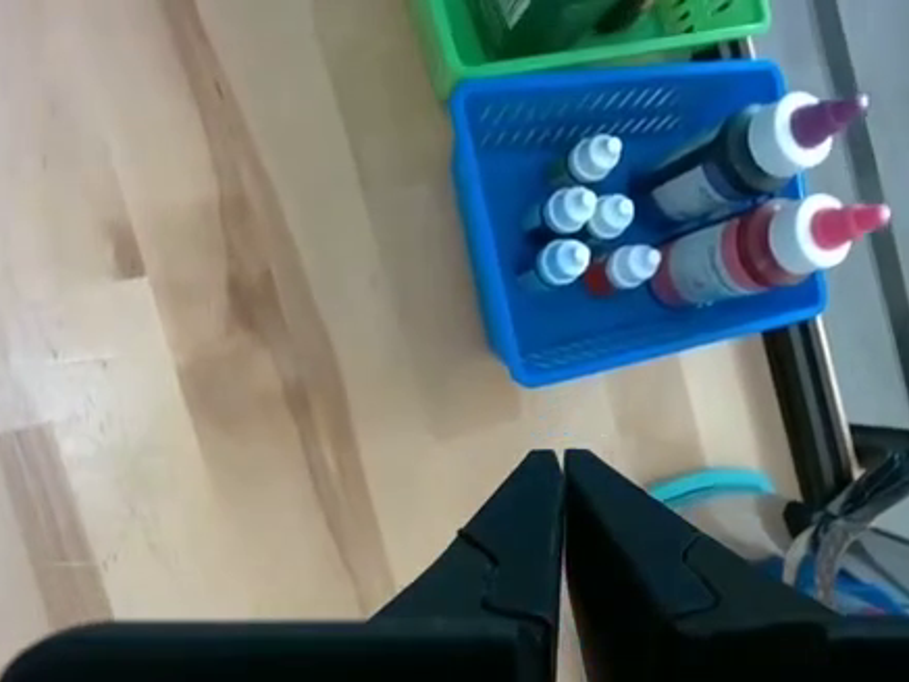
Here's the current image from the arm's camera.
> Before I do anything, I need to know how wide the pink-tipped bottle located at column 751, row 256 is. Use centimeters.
That'd be about 3.1 centimeters.
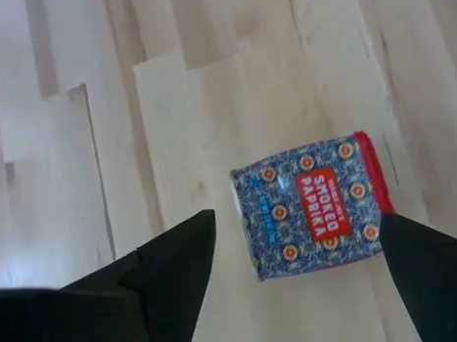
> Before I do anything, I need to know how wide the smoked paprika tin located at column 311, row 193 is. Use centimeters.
That'd be about 7.9 centimeters.
